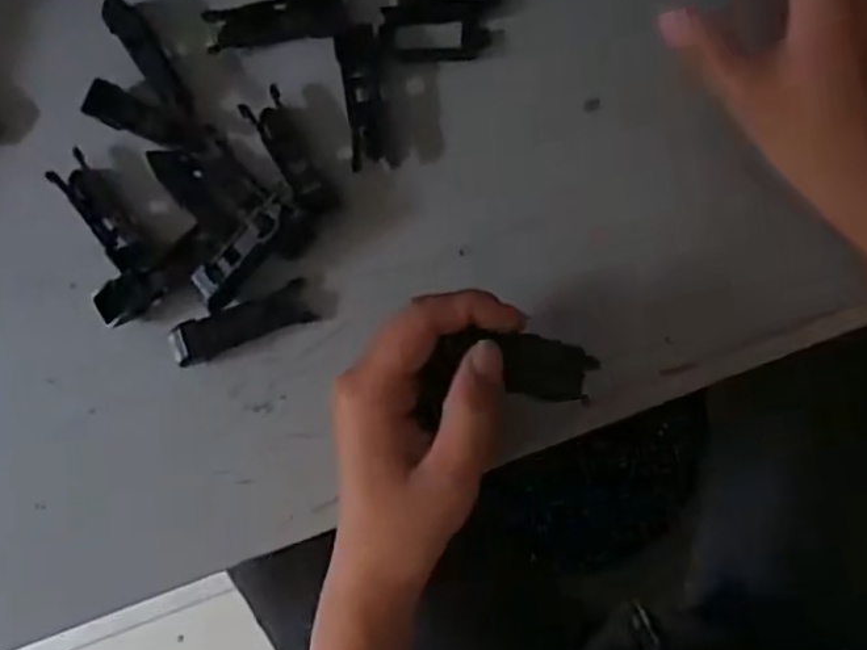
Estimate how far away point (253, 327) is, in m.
0.360
